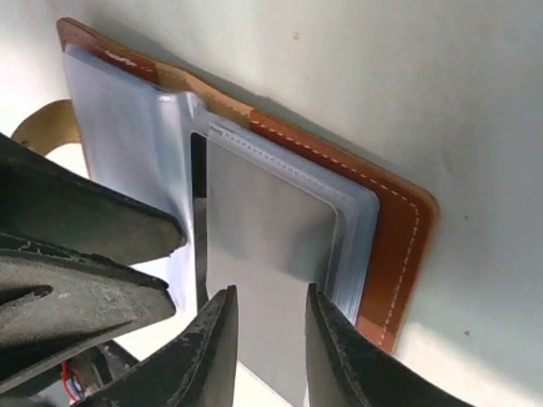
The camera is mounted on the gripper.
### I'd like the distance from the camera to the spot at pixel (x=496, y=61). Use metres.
0.098 metres

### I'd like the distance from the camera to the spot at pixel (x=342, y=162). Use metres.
0.133 metres

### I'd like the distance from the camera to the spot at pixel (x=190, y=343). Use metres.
0.100 metres

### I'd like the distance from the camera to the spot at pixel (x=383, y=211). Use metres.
0.128 metres

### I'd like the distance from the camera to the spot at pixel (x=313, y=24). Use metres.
0.126 metres

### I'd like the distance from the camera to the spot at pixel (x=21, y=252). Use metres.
0.147 metres

